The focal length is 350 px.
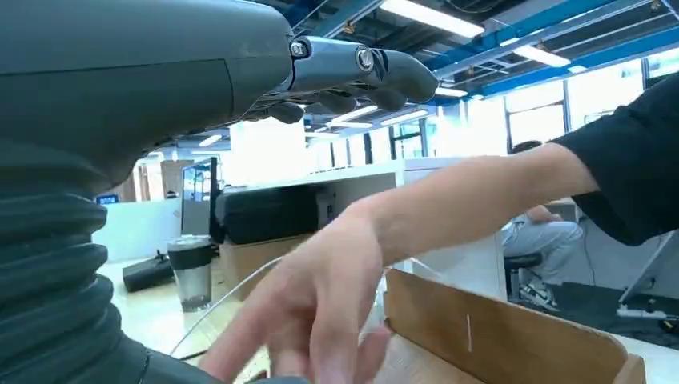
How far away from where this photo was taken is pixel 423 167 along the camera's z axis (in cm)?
44.3

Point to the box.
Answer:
[496,337]
